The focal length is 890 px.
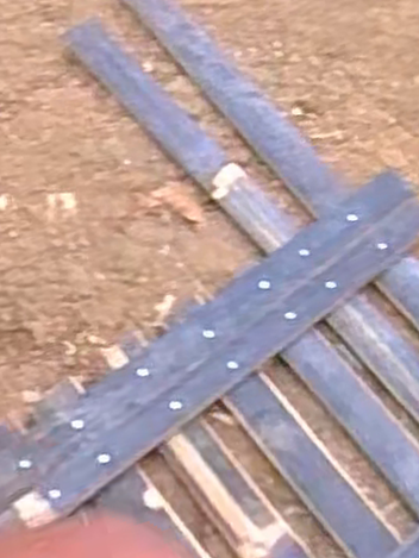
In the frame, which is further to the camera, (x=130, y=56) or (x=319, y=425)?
(x=130, y=56)

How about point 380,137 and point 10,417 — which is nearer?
point 10,417

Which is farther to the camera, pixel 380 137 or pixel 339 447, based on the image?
pixel 380 137

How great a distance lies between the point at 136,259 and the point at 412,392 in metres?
0.198

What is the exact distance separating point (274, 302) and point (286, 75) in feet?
0.633

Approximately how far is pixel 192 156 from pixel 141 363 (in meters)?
0.152

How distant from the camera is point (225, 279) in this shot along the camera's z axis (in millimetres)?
588

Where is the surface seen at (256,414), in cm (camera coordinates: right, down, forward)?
(2.9, 8.0, 54.9)

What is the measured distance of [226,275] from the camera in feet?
1.934

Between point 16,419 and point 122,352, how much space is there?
0.071 meters

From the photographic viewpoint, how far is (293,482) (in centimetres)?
53.9

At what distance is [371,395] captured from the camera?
21.89 inches

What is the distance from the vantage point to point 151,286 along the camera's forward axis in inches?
23.32

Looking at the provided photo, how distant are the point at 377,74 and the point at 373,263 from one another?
0.546 feet

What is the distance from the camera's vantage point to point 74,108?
650 mm

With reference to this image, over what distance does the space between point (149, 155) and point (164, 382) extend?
6.72 inches

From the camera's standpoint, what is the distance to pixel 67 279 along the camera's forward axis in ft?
1.964

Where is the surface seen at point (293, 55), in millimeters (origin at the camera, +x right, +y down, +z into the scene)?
(63, -171, 664)

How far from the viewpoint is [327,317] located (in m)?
0.566

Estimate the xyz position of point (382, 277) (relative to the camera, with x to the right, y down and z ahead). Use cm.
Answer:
(11.2, 0.0, 57.1)

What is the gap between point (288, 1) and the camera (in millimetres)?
682
